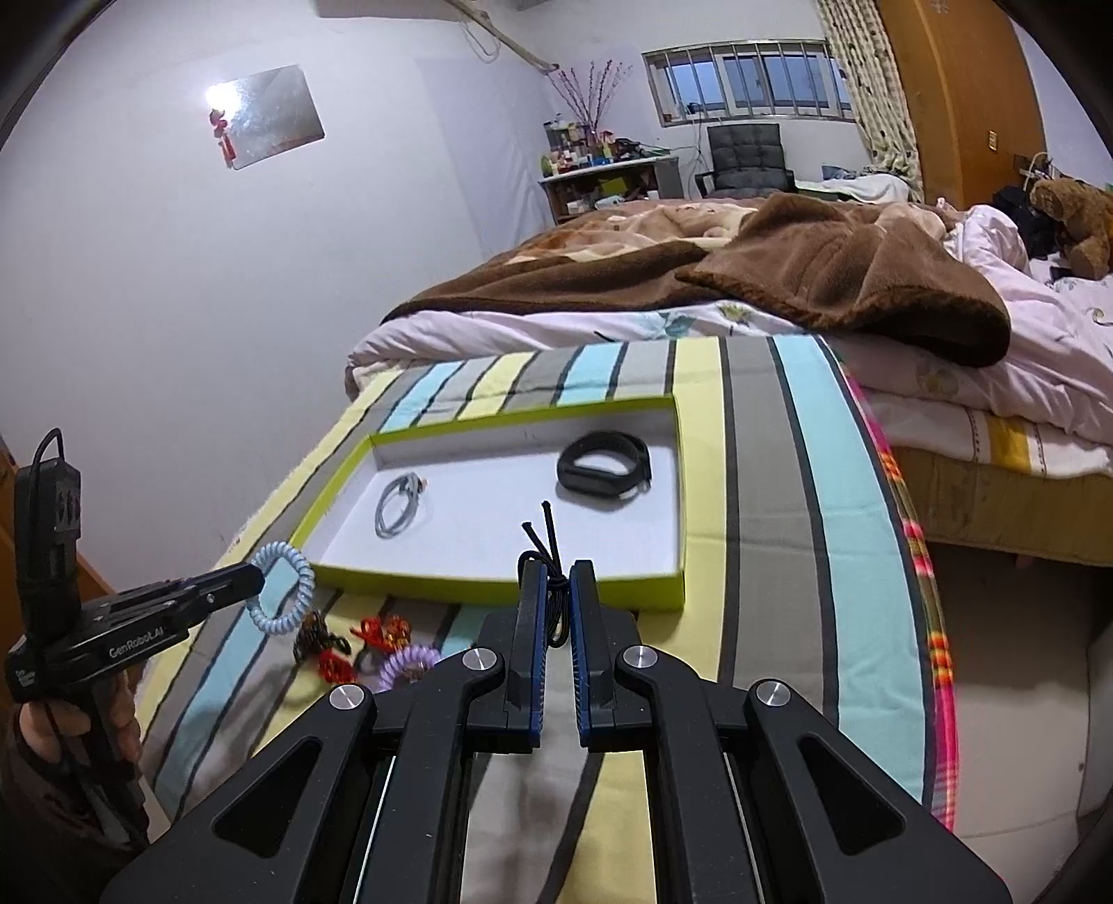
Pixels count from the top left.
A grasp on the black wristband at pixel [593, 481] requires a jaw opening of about sixty-one millimetres.
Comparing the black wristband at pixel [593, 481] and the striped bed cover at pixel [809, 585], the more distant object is the black wristband.
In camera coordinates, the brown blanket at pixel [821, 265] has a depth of four hundred seventy-eight millimetres.
